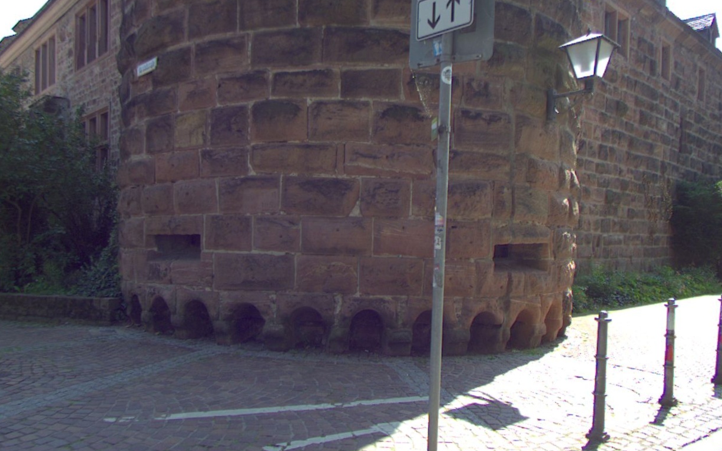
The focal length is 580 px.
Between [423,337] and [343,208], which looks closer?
[343,208]

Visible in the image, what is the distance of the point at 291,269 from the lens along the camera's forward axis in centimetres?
665

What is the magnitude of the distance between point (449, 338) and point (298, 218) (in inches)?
87.7

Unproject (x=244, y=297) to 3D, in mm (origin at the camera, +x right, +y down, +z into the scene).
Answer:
(-1380, 818, 6766)

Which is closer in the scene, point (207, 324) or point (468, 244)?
point (468, 244)

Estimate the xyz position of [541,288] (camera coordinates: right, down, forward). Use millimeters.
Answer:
(2253, 778, 7648)

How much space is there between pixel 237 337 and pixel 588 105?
512 inches

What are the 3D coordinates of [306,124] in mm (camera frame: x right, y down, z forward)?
(-635, -1111, 6699)

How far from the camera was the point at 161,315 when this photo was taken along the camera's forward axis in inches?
300

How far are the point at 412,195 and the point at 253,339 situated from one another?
2.59 metres

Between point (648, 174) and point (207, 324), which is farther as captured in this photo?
point (648, 174)

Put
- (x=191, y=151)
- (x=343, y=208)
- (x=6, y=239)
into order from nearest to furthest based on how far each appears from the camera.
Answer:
(x=343, y=208), (x=191, y=151), (x=6, y=239)

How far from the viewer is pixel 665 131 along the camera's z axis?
2072 centimetres

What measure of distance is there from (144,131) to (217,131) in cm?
145

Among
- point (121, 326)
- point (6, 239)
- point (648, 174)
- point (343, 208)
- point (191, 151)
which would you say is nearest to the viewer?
point (343, 208)

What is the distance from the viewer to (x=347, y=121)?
666 centimetres

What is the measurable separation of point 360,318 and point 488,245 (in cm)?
171

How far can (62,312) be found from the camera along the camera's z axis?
8.08 metres

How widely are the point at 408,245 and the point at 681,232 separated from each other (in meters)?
18.6

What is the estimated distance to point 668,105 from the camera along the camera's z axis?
68.8 feet

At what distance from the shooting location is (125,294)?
8191 mm

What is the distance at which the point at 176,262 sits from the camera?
286 inches

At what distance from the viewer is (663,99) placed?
20.7 metres
